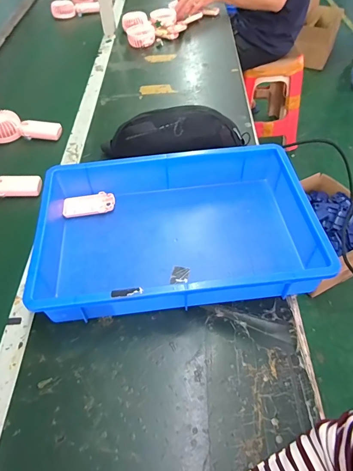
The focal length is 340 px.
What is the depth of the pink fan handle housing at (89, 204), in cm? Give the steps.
Edge pixels: (62, 207), (115, 201)
True size ≈ 10.1 cm
Size in the image = sqrt((115 - 62)^2 + (207 - 201)^2) = 53 px
Depth = focal length * true size / size in the image = 340 * 10.1 / 53 = 64.8 cm
